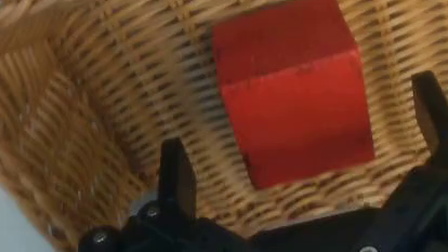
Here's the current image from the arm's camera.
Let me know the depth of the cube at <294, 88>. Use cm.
It's about 22.5 cm away.
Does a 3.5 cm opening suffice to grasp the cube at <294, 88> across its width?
no
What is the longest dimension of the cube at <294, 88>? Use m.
Somewhere around 0.070 m.
